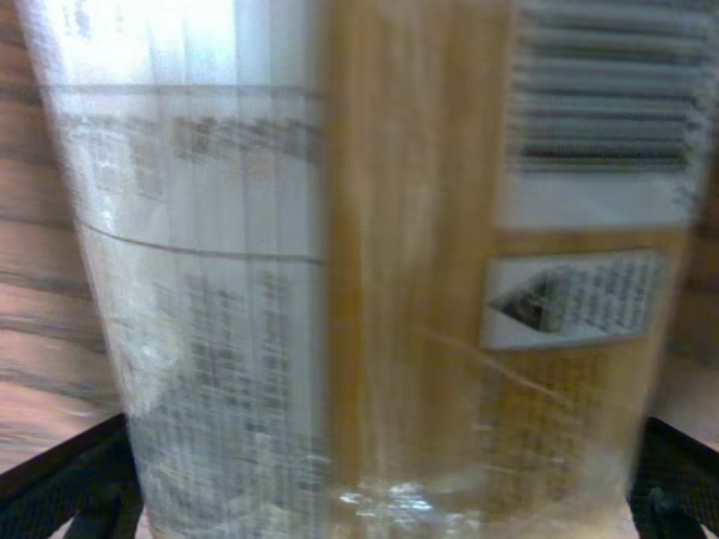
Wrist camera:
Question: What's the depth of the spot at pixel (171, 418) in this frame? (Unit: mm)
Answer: 63

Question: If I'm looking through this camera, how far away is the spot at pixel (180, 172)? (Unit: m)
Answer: 0.05

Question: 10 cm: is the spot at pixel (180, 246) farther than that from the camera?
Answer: No.

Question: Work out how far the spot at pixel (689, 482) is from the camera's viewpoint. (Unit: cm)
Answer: 7

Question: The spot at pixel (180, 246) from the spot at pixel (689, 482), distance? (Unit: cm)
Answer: 8

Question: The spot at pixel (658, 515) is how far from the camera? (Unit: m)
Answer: 0.08

